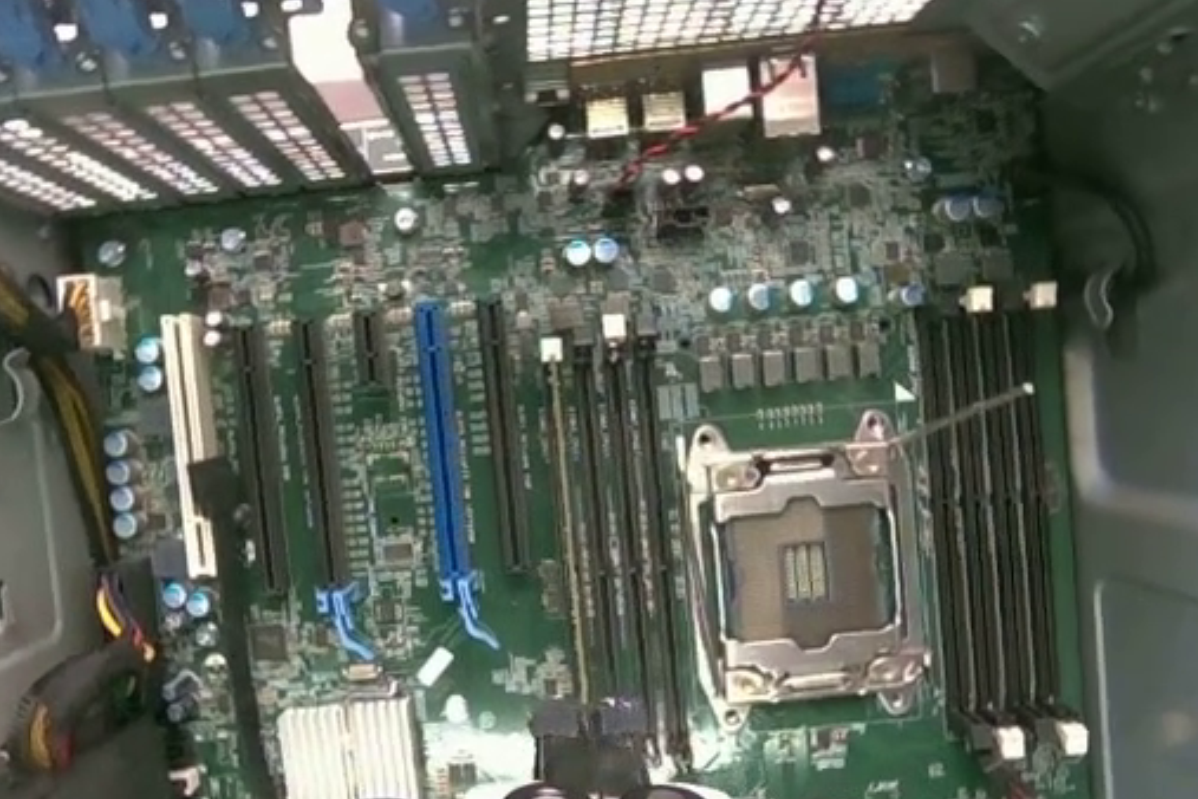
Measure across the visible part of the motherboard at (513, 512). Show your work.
Actual size ≈ 31.8 cm
Opposite edges: (131, 551), (1065, 458)
Apparent size = √((1065 - 131)² + (551 - 458)²) = 939 px
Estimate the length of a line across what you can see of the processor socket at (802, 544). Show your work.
Actual size ≈ 8.3 cm
Opposite edges: (794, 449), (815, 697)
Apparent size = √((815 - 794)² + (697 - 449)²) = 249 px
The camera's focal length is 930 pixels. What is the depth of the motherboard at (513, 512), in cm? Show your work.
Distance = focal length × actual size / apparent size = 930 × 31.8 / 939 = 31.5 cm
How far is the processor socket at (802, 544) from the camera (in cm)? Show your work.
Distance = focal length × actual size / apparent size = 930 × 8.3 / 249 = 31.0 cm
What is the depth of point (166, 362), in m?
0.301
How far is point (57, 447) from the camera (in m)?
0.302
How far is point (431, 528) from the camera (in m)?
0.316
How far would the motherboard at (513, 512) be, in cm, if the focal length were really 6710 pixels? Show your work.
Distance = focal length × actual size / apparent size = 6710 × 31.8 / 939 = 227.2 cm
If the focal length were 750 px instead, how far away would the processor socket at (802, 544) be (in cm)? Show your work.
Distance = focal length × actual size / apparent size = 750 × 8.3 / 249 = 25.0 cm
